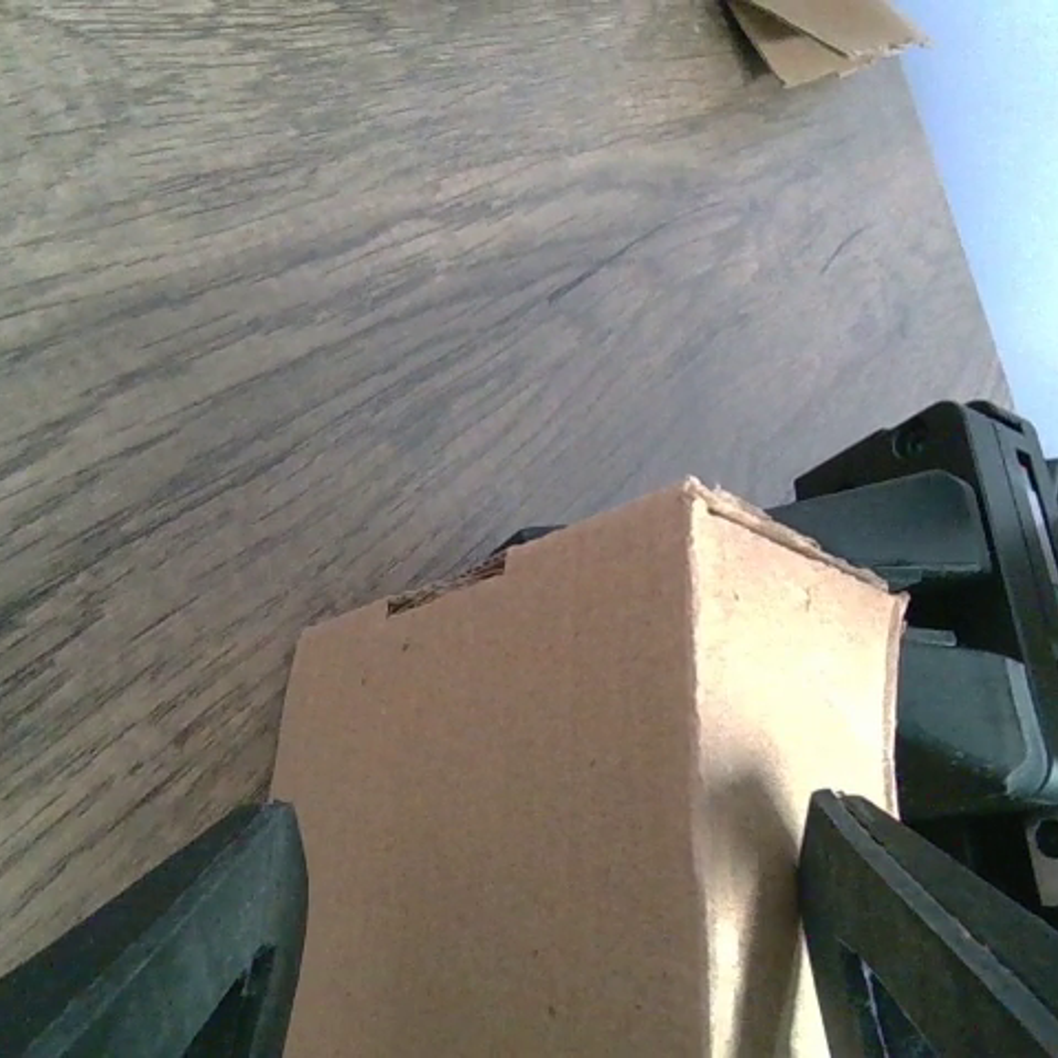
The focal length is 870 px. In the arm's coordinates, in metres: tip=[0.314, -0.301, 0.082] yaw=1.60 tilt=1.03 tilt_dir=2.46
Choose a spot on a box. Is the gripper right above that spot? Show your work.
Box: pixel (554, 759)
Where the gripper would land: (552, 851)
Error right in the image ≈ 0.001 m
Error up in the image ≈ 0.010 m
Image right, in the arm's axes = (cos(yaw), sin(yaw)) = (cos(1.60), sin(1.60)) = (-0.029, 1.000)
Image up, in the arm's axes = (-sin(yaw), cos(yaw)) = (-1.000, -0.029)
Move = error right * image right + error up * image up = 0.001 * (-0.029, 1.000) + 0.010 * (-1.000, -0.029) = (-0.010, 0.001) m
Target = tip + move = (0.314, -0.301) + (-0.010, 0.001) = (0.304, -0.300) m
Length of the move = sqrt((-0.010)^2 + 0.001^2) = 0.010 m
Lined up (within 0.02 m)? 0.010 < 0.02, so yes
